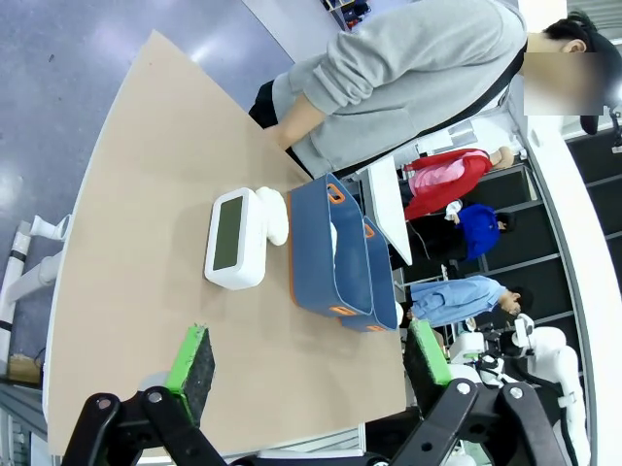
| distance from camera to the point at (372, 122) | 75cm |
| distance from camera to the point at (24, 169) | 89cm |
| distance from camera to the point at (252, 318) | 53cm |
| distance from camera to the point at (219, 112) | 58cm |
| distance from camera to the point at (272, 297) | 60cm |
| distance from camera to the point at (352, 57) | 61cm |
